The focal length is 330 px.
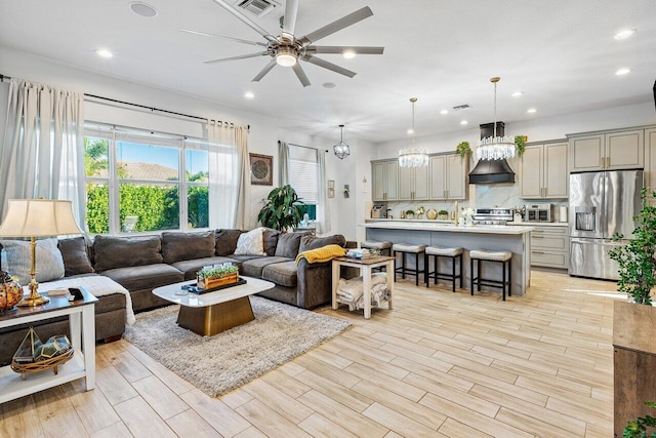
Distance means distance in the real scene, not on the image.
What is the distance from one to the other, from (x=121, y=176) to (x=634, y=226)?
7753 mm

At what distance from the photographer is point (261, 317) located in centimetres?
361

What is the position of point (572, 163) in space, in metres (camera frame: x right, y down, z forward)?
(4.25, -0.96, 5.67)

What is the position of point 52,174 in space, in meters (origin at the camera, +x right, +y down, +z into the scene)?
(-3.20, -0.51, 3.79)

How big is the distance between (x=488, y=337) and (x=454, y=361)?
68 centimetres

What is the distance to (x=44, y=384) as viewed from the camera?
206 cm

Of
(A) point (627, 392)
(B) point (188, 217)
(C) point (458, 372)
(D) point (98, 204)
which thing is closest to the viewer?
(A) point (627, 392)

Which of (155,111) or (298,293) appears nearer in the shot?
(298,293)

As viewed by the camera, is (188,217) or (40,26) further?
(188,217)

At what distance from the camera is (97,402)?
6.91ft

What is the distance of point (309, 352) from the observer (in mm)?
2814

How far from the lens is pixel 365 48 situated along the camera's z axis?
2.65m

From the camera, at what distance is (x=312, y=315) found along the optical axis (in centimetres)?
367

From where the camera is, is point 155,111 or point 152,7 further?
point 155,111

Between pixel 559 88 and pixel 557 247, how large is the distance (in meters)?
2.84

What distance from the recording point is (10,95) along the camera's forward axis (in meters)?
3.56

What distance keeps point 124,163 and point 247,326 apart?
3.08 m

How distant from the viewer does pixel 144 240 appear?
4.35 metres

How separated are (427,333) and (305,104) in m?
3.98

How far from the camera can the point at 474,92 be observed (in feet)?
15.9

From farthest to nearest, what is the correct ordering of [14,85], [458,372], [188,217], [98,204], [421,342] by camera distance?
[188,217], [98,204], [14,85], [421,342], [458,372]

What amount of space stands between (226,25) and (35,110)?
249 cm

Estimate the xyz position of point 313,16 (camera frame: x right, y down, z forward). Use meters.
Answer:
(-0.13, -1.81, 2.92)
